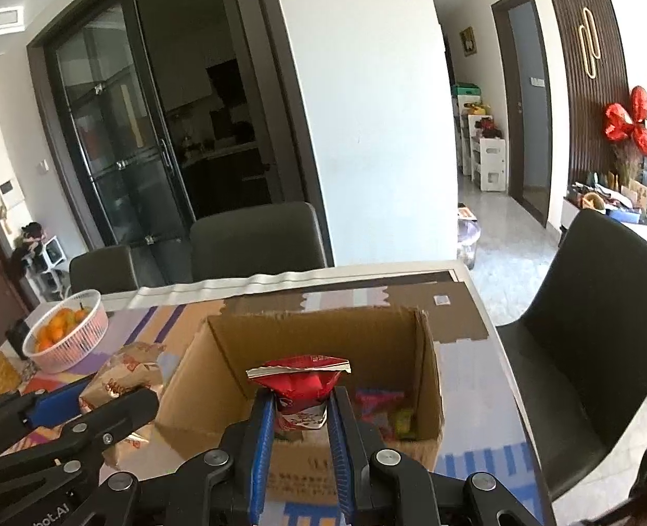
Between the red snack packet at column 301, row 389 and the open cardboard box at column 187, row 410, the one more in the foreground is the red snack packet.
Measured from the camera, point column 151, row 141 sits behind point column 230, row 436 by 1.381 meters.
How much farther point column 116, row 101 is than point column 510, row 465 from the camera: 1.088 meters.
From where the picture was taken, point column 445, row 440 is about 0.310 meters away.
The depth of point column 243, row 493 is 0.059 meters.
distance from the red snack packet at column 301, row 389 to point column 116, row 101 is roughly 1.934 meters
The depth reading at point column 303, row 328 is 0.324 meters.
